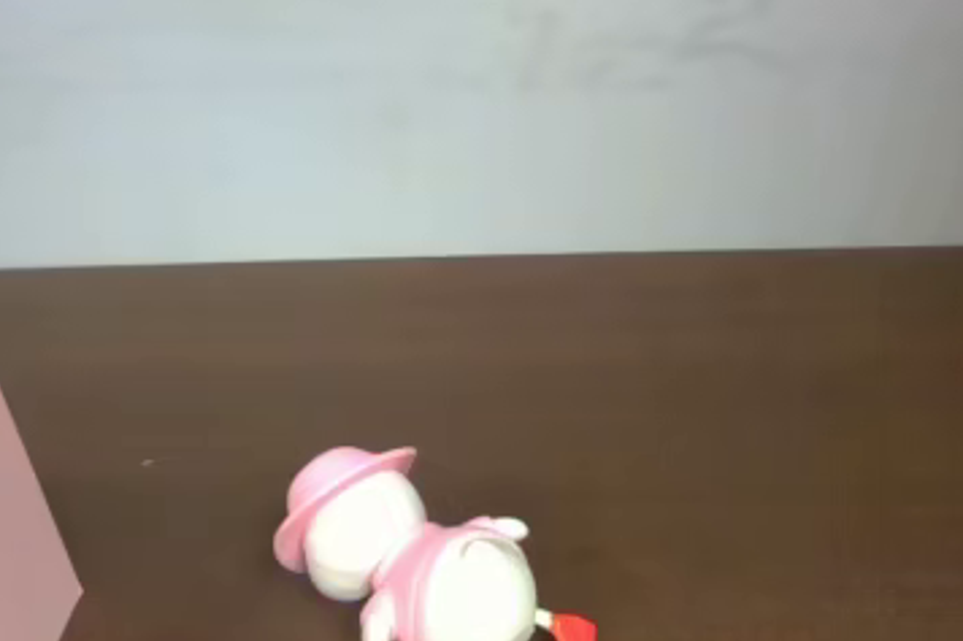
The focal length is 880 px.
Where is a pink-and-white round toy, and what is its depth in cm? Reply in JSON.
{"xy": [447, 580], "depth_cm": 29.0}
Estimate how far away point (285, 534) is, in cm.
32.8
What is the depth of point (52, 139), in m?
0.59
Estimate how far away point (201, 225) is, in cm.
62.0
